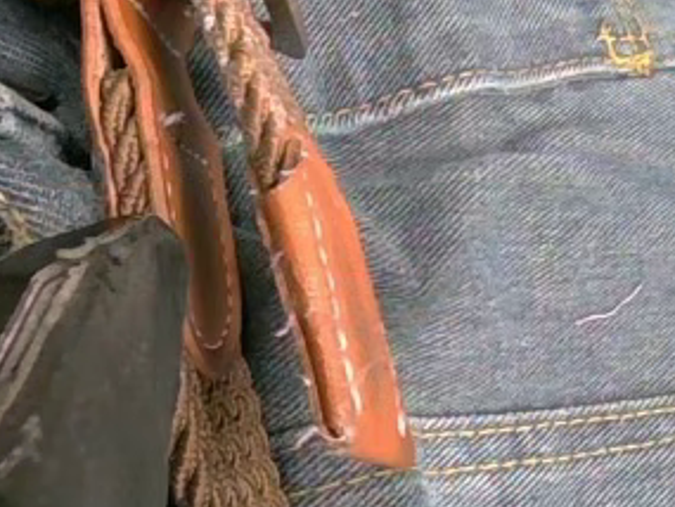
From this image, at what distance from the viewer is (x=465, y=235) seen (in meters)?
0.168

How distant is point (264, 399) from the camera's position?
0.443 ft

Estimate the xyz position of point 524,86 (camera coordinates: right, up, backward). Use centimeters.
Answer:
(3.7, 3.3, -18.3)

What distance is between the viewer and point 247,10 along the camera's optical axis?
110 mm

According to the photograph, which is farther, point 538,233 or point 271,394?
point 538,233

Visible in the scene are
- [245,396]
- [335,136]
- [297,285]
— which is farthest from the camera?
[335,136]

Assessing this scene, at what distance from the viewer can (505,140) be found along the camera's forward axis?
0.177 metres

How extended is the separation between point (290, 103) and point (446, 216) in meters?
0.064

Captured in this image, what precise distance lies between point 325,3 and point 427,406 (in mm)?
74

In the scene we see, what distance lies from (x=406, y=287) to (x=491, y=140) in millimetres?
36

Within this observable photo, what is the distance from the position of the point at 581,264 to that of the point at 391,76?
0.168ft

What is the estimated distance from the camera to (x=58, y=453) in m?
0.070

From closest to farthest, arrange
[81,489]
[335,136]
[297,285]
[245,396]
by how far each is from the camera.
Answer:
[81,489] < [297,285] < [245,396] < [335,136]

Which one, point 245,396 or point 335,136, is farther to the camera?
point 335,136

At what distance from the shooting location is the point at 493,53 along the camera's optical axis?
0.182 m

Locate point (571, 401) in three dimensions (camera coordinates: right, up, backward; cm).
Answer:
(4.3, -2.7, -17.0)

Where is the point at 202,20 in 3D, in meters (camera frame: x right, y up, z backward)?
(-0.016, 0.027, -0.110)

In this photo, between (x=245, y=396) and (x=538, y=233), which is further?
(x=538, y=233)

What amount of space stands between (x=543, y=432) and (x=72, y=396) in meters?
0.112

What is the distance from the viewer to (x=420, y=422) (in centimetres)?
15.5

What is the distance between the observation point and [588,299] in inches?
6.99

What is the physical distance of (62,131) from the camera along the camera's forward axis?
12.8cm
